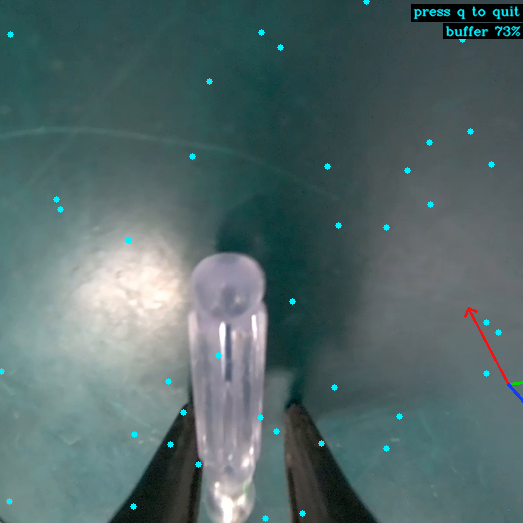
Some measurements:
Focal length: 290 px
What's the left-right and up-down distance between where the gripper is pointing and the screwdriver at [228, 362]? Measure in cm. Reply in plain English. You point straight at the screwdriver at [228, 362] after moving 0.2 centimetres to the left and 2.6 centimetres up.
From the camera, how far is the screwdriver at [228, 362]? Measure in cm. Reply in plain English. In camera coordinates, the screwdriver at [228, 362] has a depth of 8.3 centimetres.
